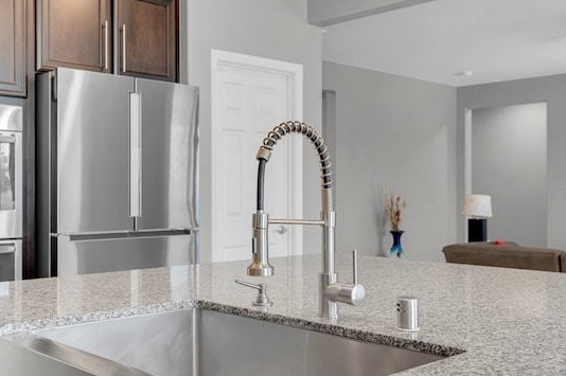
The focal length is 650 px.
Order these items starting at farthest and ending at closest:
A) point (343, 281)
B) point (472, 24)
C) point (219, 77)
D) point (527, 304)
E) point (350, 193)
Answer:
point (350, 193) → point (472, 24) → point (219, 77) → point (343, 281) → point (527, 304)

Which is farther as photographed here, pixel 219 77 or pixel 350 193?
pixel 350 193

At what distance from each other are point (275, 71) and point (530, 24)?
2.60m

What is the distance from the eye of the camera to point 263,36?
14.6 feet

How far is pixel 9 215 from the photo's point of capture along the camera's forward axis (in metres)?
3.28

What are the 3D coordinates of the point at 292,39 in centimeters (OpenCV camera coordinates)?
(6, -106, 465)

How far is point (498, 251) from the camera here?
4.38 m

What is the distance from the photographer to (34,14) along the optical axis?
11.3 feet

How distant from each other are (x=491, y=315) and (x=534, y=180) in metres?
8.75

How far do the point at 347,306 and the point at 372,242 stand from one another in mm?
6370

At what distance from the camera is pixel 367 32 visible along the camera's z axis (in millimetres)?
5991

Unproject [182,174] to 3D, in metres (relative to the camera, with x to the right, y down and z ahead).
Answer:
(-0.59, -0.08, 3.84)

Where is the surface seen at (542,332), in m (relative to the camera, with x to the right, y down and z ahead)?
(0.48, 0.26, 1.19)

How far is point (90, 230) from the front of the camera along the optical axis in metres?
3.40

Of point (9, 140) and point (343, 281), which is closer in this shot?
point (343, 281)

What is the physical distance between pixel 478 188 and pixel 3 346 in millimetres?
9423

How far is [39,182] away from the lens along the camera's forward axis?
342cm

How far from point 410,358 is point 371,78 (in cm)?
685

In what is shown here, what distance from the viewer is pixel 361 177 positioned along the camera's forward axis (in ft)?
25.0

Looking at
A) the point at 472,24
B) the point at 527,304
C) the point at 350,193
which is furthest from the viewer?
the point at 350,193

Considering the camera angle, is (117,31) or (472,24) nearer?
(117,31)

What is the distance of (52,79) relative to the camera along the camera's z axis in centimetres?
334

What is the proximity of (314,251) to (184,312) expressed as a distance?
3.35m
